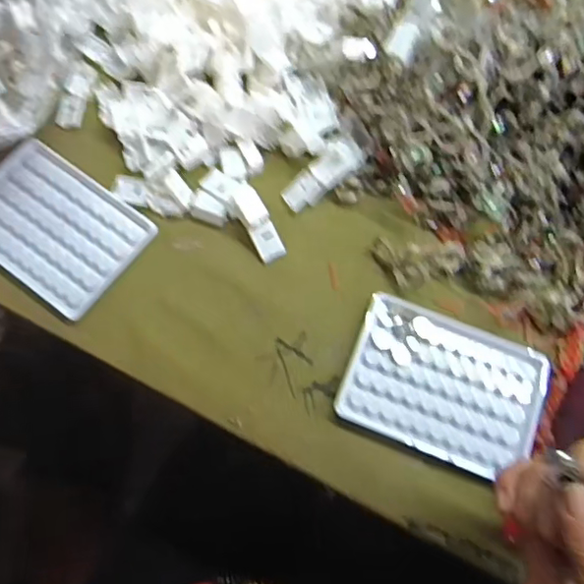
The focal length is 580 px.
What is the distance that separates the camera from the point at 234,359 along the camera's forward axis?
41.6 cm

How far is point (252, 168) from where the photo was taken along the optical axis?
45.3 centimetres

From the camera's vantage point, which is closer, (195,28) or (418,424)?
(418,424)

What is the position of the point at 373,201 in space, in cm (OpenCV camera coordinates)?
(6.3, -7.2, 46.5)

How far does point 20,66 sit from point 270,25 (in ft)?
0.602

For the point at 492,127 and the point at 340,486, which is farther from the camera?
the point at 492,127

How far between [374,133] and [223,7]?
5.88 inches

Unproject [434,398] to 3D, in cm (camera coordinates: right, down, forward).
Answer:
(9.7, 7.4, 41.1)

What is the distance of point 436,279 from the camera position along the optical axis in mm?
446

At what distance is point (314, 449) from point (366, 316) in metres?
0.101

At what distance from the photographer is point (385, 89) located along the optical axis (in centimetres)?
45.1

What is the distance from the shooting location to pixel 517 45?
0.420 meters

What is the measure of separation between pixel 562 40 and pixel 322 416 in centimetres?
31.3

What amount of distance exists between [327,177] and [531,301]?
0.174 m

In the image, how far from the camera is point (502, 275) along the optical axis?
0.437 metres

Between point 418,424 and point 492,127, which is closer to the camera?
point 418,424

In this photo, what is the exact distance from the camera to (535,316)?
0.445 m

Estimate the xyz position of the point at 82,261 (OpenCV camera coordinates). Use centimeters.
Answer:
(-15.6, -2.3, 42.2)

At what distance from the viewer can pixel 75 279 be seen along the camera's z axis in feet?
1.366

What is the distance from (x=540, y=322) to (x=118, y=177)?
0.338 meters

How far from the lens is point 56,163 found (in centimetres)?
44.8
